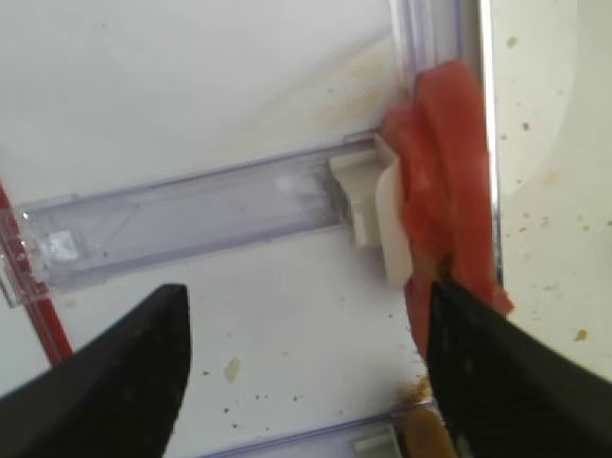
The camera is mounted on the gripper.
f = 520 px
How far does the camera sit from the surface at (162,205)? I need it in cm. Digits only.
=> 20.6
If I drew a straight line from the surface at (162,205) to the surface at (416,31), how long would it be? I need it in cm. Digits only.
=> 11.7
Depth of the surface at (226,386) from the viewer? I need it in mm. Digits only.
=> 244
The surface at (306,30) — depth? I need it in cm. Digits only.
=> 18.3
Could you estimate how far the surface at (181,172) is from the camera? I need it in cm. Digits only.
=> 20.1
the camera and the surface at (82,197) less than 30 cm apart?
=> yes
